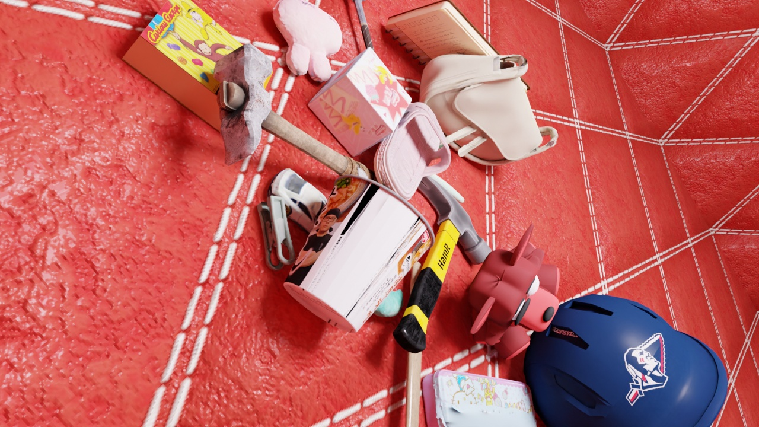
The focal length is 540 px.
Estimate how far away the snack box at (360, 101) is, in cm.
72.4
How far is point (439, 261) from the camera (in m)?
0.698
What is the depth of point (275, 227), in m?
0.551
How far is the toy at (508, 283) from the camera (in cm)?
73.4
